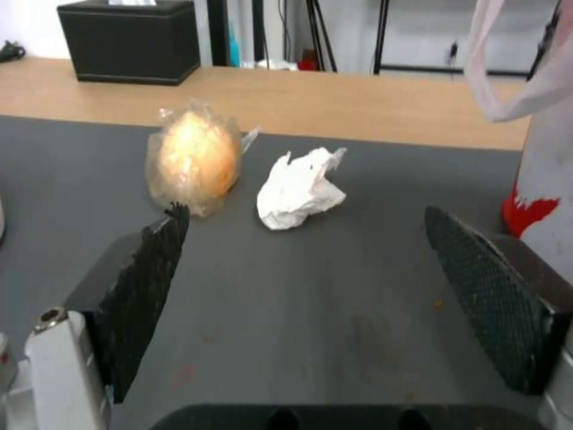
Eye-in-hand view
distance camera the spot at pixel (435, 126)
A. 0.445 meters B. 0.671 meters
A.

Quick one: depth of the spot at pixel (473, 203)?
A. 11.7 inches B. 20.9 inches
A.

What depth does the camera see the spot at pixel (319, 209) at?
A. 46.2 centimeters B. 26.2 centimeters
B.

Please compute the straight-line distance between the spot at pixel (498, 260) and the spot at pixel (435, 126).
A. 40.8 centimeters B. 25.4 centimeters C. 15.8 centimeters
A.

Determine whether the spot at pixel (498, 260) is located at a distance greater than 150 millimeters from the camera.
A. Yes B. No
B.

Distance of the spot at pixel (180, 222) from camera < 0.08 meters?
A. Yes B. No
B.

